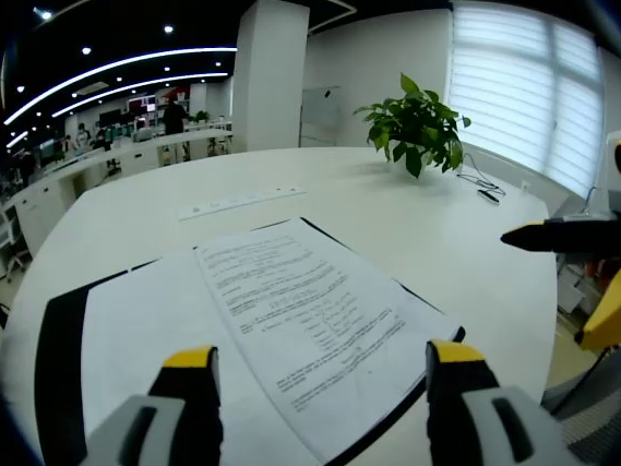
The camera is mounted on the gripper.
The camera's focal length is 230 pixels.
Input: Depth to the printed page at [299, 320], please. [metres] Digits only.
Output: 0.201
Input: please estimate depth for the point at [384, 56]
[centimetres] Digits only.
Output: 214.3
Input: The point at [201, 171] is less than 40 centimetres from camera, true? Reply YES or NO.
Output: NO.
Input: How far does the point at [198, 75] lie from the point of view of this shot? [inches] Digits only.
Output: 191.9
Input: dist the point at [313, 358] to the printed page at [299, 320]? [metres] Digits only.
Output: 0.043
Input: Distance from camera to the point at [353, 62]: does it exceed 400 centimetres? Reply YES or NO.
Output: NO.
